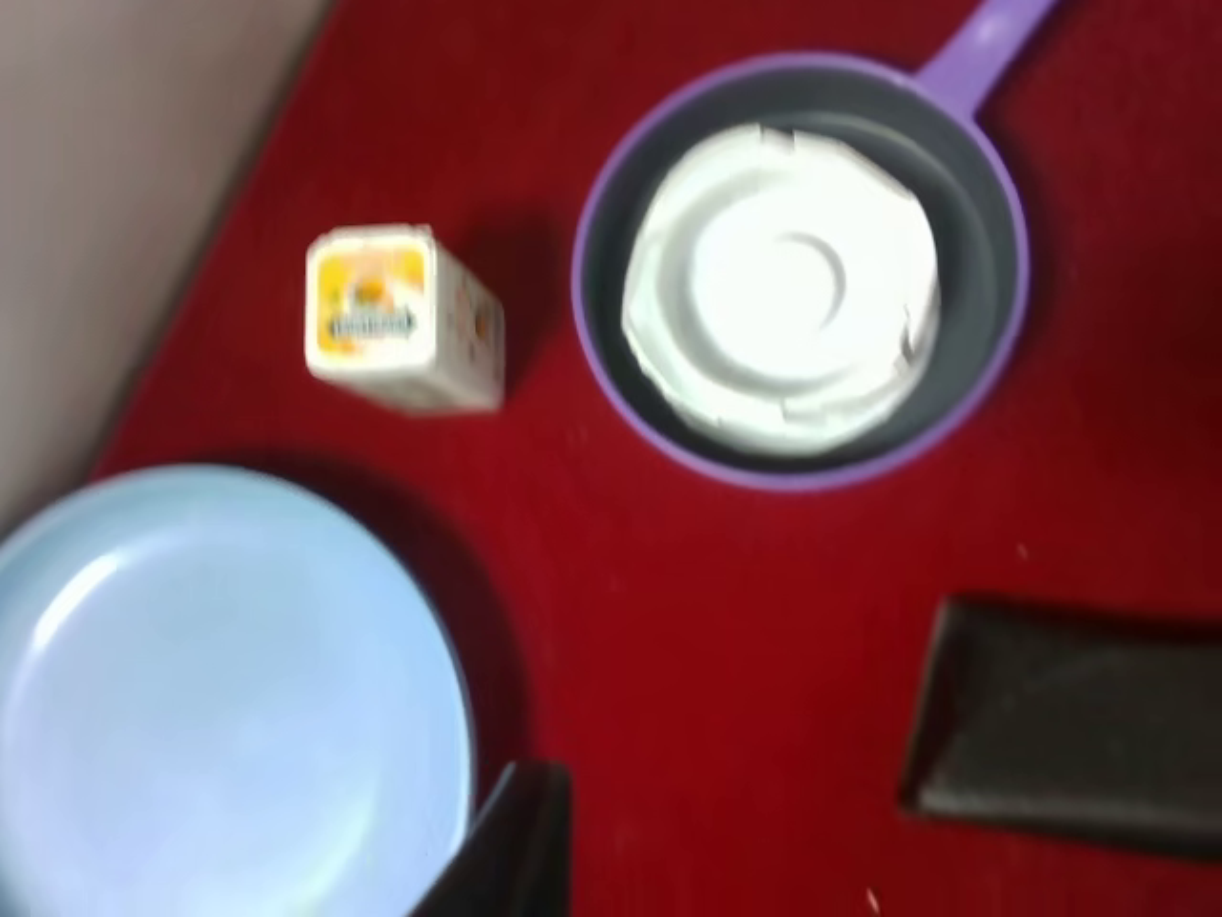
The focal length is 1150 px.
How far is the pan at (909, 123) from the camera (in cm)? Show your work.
Real size ~ 14.5 cm
Opposite edges: (582, 214), (1029, 256)
Size in pixels = sqrt((1029 - 582)**2 + (256 - 214)**2) = 449 px
Distance from the camera = focal length * real size / size in pixels = 1150 * 14.5 / 449 = 37.1 cm
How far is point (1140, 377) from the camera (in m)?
0.390
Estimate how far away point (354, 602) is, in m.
0.418
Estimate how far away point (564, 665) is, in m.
0.410
